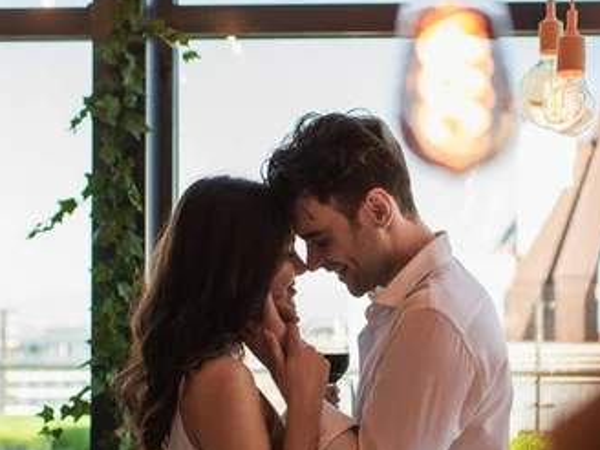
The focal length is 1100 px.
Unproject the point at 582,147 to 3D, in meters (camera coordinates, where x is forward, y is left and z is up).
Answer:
(2.80, -0.73, 0.20)

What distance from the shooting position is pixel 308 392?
134cm

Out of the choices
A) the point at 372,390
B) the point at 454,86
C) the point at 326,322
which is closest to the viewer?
the point at 372,390

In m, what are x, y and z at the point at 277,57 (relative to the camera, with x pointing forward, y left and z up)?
(2.94, 0.06, 0.44)

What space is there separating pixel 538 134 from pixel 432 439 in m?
1.58

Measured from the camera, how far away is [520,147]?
2.82 m

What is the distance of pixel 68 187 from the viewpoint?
3057 mm

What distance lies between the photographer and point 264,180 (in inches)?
61.3

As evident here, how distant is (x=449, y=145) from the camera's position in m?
2.49

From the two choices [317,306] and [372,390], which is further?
[317,306]

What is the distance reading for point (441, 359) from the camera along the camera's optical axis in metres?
1.38

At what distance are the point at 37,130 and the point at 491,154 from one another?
1235 millimetres

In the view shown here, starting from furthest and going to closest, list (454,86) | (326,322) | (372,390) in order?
(326,322), (454,86), (372,390)

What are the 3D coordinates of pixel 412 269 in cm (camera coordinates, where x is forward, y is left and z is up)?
(151, -15, -6)

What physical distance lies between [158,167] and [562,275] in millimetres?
1078

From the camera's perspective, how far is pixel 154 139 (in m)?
2.91

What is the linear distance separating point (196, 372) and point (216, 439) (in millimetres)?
93

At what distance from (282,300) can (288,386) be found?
0.16m

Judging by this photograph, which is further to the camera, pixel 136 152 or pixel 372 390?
pixel 136 152

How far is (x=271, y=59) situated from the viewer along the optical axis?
2.94 m

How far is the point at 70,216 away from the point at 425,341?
71.3 inches

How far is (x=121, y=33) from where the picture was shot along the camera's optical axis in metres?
2.83

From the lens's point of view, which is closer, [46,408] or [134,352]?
[134,352]
